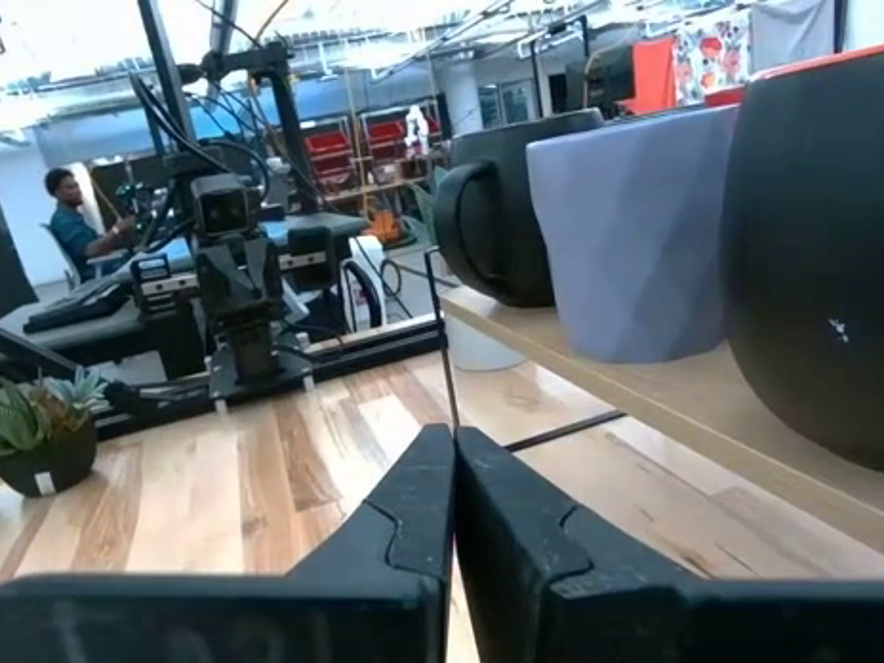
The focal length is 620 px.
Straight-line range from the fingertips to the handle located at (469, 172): 0.260 m.
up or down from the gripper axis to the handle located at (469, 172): Up.
